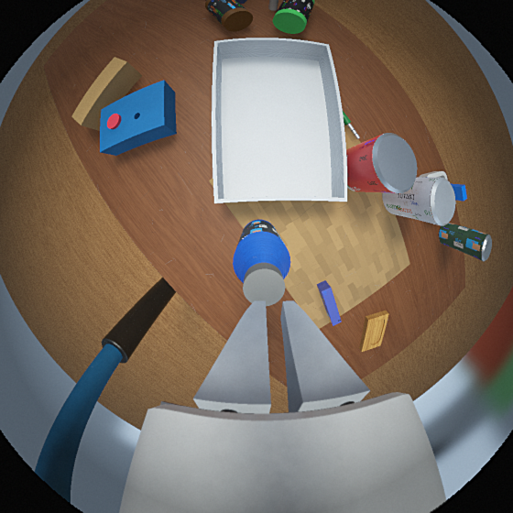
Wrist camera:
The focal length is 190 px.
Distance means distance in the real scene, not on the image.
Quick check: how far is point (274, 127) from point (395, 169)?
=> approximately 0.179 m
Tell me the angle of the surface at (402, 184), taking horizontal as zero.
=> approximately 2°
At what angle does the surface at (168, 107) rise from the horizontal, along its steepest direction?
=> approximately 89°
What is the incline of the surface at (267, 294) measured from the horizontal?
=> approximately 0°
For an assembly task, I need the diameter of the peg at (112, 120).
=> approximately 0.026 m
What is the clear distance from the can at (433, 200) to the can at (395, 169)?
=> approximately 0.023 m
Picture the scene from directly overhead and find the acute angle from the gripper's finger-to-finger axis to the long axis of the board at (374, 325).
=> approximately 80°
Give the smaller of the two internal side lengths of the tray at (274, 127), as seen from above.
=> approximately 0.165 m
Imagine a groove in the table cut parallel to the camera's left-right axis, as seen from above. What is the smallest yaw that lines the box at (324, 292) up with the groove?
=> approximately 64°
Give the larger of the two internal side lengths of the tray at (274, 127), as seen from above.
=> approximately 0.258 m
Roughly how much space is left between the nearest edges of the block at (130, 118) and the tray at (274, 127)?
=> approximately 0.071 m
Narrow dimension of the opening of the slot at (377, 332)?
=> approximately 0.028 m
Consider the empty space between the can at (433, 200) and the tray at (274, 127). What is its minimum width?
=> approximately 0.095 m
